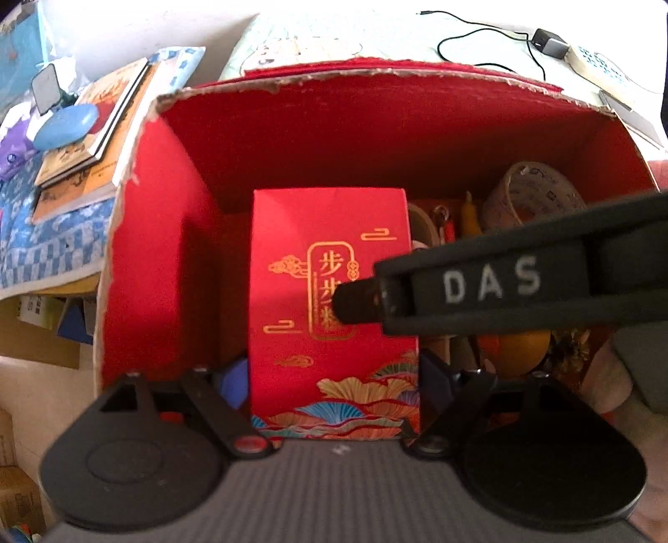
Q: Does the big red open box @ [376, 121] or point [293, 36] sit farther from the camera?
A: Point [293, 36] is deeper.
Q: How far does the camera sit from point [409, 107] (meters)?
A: Roughly 0.146 meters from the viewpoint.
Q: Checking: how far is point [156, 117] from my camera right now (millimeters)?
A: Around 119 millimeters.
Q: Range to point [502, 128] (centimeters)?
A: The camera is 16.0 centimeters from point [502, 128].
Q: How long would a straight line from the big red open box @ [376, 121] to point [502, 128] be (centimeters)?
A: roughly 8.1 centimeters
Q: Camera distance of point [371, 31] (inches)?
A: Around 13.2 inches.
